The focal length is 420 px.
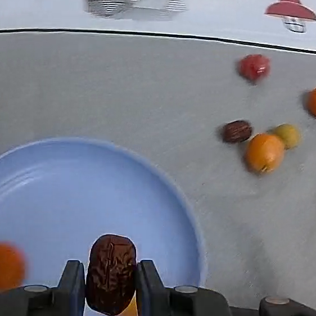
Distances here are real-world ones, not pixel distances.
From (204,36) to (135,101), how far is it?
0.138 metres

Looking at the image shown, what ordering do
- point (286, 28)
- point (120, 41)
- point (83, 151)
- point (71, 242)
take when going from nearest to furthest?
point (71, 242), point (83, 151), point (120, 41), point (286, 28)

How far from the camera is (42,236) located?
0.314 m

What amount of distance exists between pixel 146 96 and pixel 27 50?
138 mm

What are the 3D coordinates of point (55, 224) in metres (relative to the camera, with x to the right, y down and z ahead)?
(-0.080, 0.053, 0.322)

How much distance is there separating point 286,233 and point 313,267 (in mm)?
40

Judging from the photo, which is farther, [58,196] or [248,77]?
[248,77]

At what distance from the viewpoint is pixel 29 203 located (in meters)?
0.325

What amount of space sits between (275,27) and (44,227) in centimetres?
38.9

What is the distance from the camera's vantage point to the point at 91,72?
0.424m

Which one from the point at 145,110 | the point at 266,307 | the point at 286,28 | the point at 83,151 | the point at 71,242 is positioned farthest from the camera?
the point at 286,28

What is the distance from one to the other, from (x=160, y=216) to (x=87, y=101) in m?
0.142

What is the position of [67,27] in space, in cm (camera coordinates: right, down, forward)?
(-10.1, -14.9, 45.4)

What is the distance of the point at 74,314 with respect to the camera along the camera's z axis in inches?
3.87

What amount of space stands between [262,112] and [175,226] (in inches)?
7.02

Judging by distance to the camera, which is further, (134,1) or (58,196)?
(134,1)

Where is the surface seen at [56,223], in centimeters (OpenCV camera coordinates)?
(-8.0, 5.2, 32.3)

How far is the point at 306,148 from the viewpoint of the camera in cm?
42.1

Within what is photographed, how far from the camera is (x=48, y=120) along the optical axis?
0.382 meters

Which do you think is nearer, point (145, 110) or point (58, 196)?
point (58, 196)

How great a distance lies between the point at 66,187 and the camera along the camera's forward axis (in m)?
0.339

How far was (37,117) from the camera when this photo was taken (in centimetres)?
38.0

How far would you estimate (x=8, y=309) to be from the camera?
87 millimetres
